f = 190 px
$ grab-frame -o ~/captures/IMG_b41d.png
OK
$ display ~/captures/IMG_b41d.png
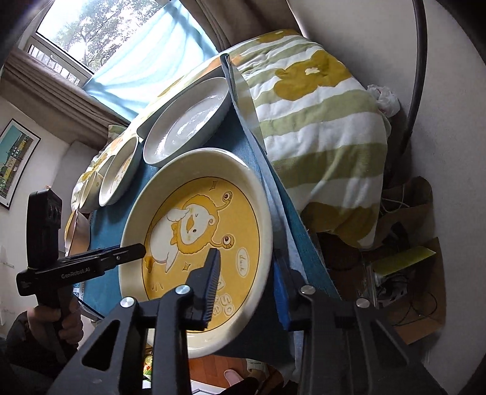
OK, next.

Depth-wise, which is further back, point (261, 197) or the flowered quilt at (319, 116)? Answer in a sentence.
The flowered quilt at (319, 116) sits farther back.
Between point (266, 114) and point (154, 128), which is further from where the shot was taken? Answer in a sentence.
My answer is point (266, 114).
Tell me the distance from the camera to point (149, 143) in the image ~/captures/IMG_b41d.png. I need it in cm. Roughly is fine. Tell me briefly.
Roughly 29 cm.
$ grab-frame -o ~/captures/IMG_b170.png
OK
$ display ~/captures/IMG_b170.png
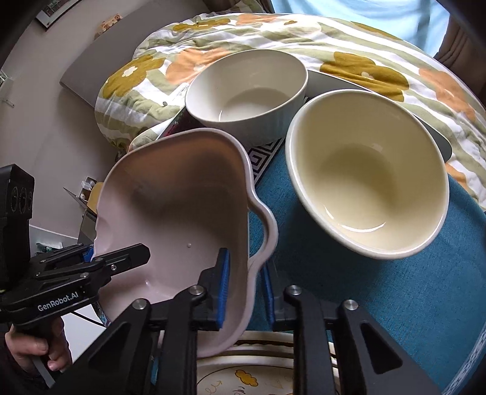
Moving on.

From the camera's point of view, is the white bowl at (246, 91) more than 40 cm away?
no
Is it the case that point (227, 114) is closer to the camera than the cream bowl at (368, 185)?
no
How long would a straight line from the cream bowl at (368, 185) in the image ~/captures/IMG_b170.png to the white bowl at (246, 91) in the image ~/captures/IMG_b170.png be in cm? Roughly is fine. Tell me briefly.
About 16 cm apart.
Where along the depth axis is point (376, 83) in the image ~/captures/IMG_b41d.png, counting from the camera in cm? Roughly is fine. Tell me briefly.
Roughly 43 cm.
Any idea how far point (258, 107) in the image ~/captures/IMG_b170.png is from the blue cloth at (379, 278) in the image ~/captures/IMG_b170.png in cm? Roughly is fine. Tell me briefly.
Close to 20 cm.
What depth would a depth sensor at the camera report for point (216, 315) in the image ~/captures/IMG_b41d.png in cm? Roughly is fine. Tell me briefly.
Estimated at 13 cm.
